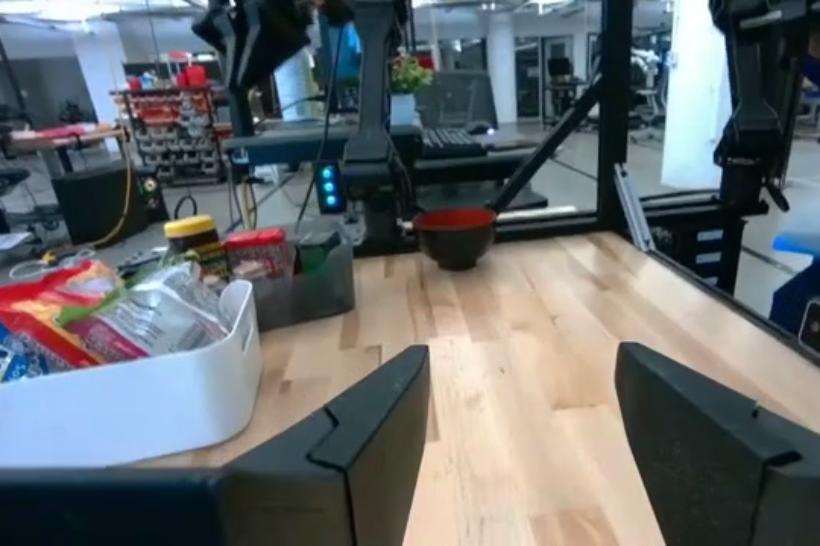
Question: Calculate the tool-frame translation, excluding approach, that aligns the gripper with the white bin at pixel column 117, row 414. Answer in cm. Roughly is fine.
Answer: 26 cm to the left; 14 cm down

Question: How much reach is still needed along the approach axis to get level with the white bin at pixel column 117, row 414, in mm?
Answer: approximately 180 mm

